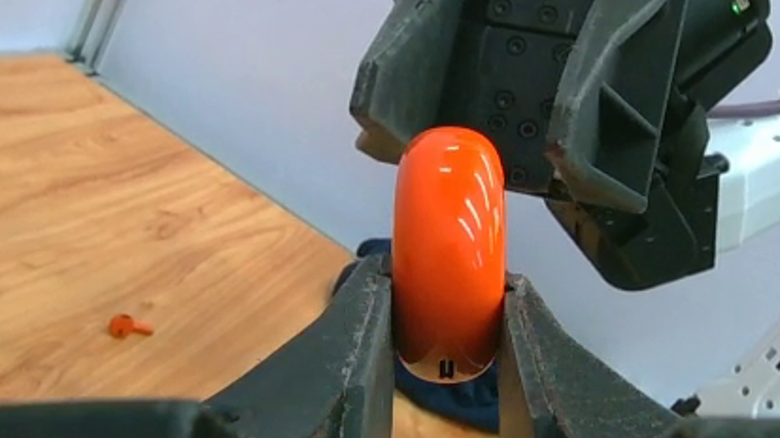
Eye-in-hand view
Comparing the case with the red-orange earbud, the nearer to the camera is the case.
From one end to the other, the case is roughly 4.5 centimetres.
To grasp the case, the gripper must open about 2.0 centimetres.
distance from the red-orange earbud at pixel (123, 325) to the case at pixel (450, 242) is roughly 44.3 centimetres
